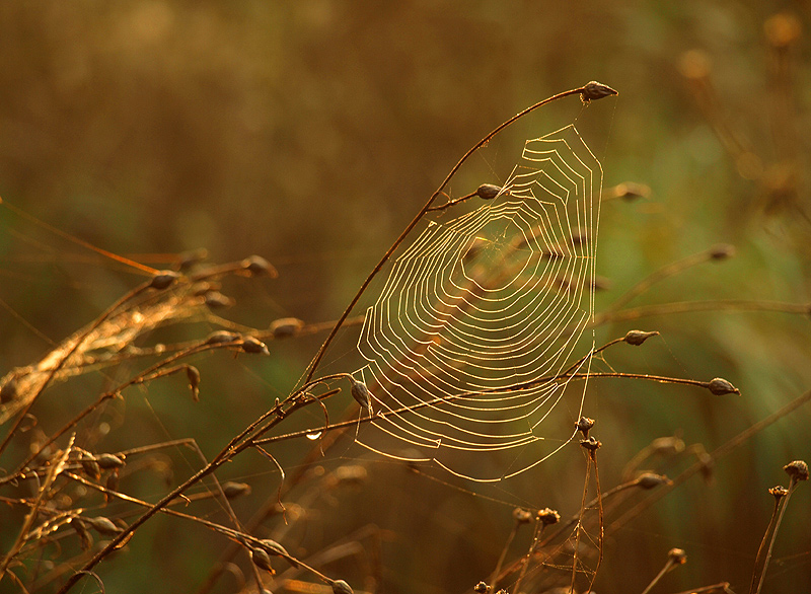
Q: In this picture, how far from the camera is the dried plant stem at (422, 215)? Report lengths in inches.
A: 20.7 inches
